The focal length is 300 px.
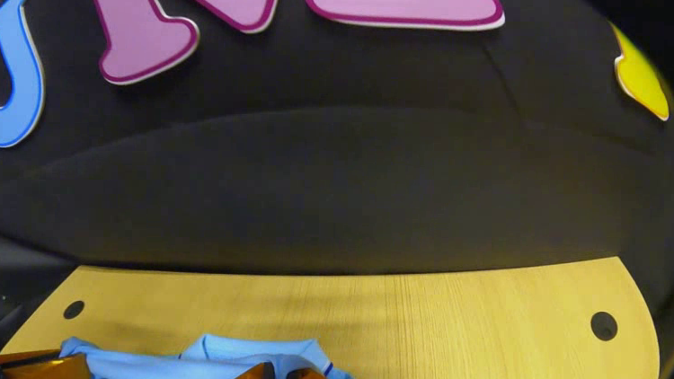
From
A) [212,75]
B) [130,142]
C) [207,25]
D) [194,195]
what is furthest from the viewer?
[194,195]

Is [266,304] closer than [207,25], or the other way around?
[207,25]

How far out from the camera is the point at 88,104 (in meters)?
0.205

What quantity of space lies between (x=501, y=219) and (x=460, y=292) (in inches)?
4.59

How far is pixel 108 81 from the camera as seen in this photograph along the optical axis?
0.192 meters

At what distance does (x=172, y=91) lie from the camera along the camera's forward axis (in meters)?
0.211

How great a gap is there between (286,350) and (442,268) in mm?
229

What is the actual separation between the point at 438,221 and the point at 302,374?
236mm

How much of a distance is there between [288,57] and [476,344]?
35.6cm

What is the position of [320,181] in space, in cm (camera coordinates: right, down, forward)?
(-1.6, -0.8, 27.5)

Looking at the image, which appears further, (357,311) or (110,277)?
(110,277)

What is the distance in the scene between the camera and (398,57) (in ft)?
0.660

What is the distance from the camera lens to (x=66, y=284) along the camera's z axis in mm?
384

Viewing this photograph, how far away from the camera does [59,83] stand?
181mm

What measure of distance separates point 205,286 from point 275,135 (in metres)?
0.301

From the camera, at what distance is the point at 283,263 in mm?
361

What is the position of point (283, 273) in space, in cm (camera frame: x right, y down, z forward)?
(-7.3, 13.3, 38.0)

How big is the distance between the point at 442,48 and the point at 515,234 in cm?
25.2

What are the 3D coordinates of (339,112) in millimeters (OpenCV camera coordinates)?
(4, -72, 232)

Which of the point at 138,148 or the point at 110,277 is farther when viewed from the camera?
the point at 110,277

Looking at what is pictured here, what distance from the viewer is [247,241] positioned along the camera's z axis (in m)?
0.334

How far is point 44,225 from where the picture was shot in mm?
310

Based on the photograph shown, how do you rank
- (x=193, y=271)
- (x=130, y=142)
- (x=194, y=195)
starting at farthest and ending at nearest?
(x=193, y=271), (x=194, y=195), (x=130, y=142)
